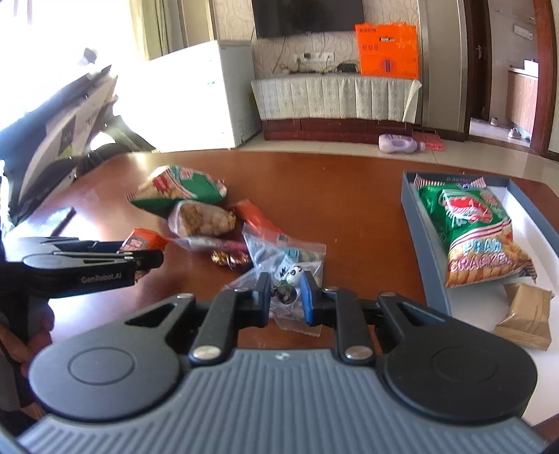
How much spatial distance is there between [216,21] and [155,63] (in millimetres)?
796

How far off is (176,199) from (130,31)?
100.64 inches

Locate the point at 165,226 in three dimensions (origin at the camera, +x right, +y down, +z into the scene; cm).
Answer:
(-16.2, 1.7, 32.7)

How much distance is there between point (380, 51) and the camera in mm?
1365

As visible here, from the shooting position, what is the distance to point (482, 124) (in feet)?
7.560

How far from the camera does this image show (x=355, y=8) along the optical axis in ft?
4.875

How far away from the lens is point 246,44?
1834 millimetres

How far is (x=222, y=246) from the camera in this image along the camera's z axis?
249 millimetres

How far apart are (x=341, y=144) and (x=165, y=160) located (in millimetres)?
1497

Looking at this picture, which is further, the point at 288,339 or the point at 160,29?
the point at 160,29

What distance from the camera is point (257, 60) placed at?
2.082 meters

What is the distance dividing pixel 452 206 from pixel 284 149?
1.728 metres

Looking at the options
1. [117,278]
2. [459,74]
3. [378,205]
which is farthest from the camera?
[459,74]

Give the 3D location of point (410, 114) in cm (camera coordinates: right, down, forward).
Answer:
(84.1, -66.8, 150.6)

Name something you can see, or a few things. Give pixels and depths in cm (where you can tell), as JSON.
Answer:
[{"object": "grey-walled box", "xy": [416, 224], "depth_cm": 23.0}, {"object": "panda trinket", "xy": [292, 279]}]

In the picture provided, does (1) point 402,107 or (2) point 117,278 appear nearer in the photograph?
(2) point 117,278

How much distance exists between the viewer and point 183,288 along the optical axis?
9.04 inches

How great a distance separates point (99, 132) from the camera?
1040 mm
